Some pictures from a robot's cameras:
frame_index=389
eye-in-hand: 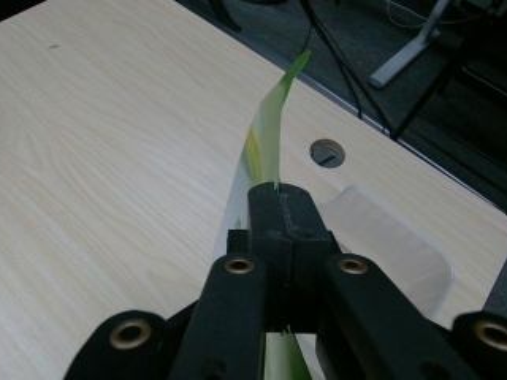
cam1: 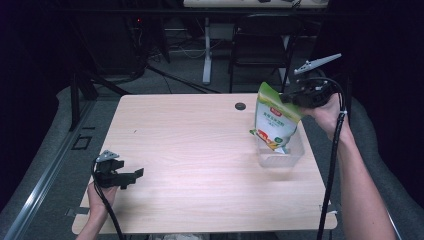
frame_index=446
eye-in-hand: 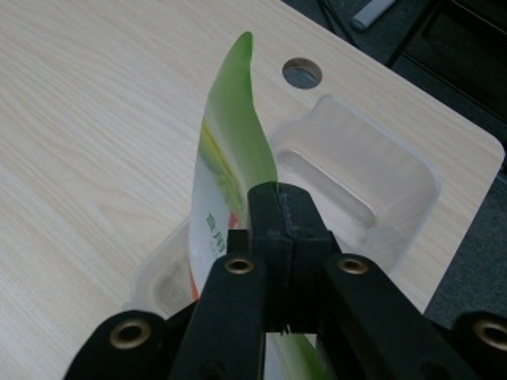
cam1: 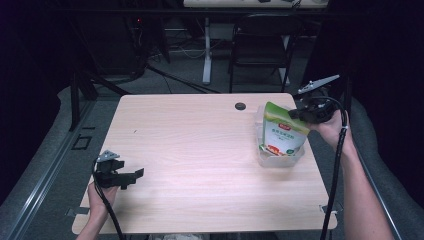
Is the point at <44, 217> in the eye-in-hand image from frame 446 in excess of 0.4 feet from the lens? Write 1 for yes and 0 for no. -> 1
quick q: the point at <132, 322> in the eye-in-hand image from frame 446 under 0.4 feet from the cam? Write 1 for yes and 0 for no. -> 1
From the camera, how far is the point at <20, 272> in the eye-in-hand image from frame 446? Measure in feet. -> about 1.0 feet
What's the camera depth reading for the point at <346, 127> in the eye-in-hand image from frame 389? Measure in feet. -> about 1.6 feet
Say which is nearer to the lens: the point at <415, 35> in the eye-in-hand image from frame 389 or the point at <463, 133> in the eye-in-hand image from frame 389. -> the point at <463, 133> in the eye-in-hand image from frame 389
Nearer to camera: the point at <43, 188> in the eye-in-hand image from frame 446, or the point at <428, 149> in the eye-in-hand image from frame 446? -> the point at <43, 188> in the eye-in-hand image from frame 446
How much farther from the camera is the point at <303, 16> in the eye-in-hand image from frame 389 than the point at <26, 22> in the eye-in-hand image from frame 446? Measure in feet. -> 4.1 feet
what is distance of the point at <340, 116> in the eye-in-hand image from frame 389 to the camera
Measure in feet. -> about 1.7 feet
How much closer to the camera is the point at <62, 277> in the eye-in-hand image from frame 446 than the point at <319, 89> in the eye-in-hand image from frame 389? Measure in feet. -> 3.7 feet
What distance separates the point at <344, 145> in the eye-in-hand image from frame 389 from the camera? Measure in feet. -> about 1.6 feet
